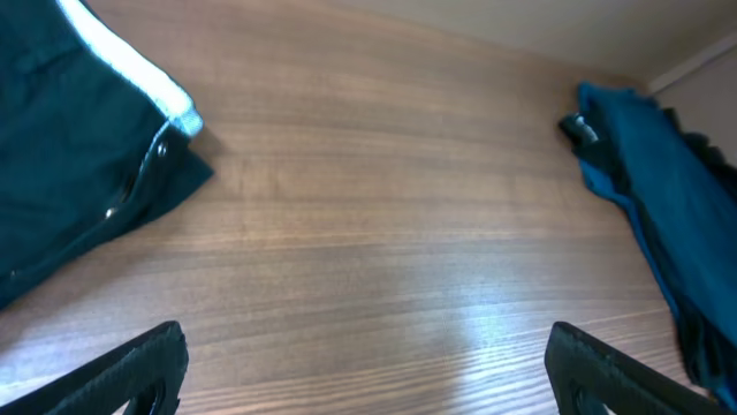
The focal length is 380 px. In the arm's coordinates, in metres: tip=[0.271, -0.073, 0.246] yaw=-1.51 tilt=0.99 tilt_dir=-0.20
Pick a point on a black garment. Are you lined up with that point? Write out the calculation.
Black garment: at (100, 168)
Going straight down, the gripper lands at: (250, 384)
Gap right in the image: about -0.130 m
Gap up in the image: about 0.130 m
Image right, in the arm's axes = (cos(yaw), sin(yaw)) = (cos(-1.51), sin(-1.51)) = (0.061, -0.998)
Image up, in the arm's axes = (-sin(yaw), cos(yaw)) = (0.998, 0.061)
Move = gap right * image right + gap up * image up = -0.130 * (0.061, -0.998) + 0.130 * (0.998, 0.061) = (0.122, 0.138) m
Target = tip + move = (0.271, -0.073) + (0.122, 0.138) = (0.393, 0.065) m
Distance to move = sqrt(0.122^2 + 0.138^2) = 0.184 m
Lined up (within 0.02 m)? 0.184 >= 0.02, so no
